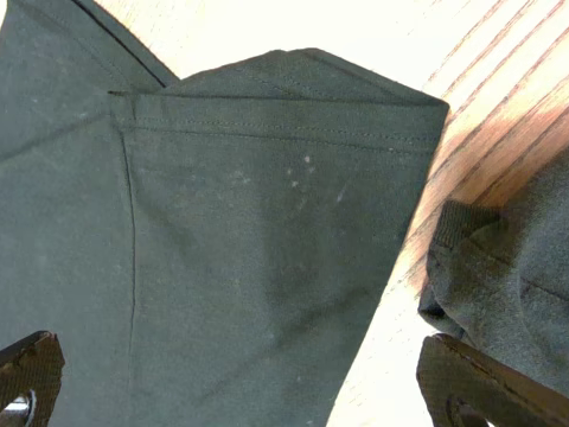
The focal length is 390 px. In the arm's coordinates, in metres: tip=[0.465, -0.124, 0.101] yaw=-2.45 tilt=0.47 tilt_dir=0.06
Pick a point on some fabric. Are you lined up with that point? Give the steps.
Fabric: pixel (165, 223)
Spot straight below the gripper: (322, 251)
Error right in the picture ≈ -0.093 m
Error up in the picture ≈ 0.007 m
Picture right, in the arm's axes = (cos(yaw), sin(yaw)) = (cos(-2.45), sin(-2.45)) = (-0.770, -0.638)
Picture up, in the arm's axes = (-sin(yaw), cos(yaw)) = (0.638, -0.770)
Move = error right × picture right + error up × picture up = -0.093 × (-0.770, -0.638) + 0.007 × (0.638, -0.770) = (0.076, 0.054) m
New position = tip + move = (0.465, -0.124) + (0.076, 0.054) = (0.541, -0.070) m
Length of the move = √(0.076² + 0.054²) = 0.093 m
Lined up (within 0.02 m)? 0.093 ≥ 0.02, so no
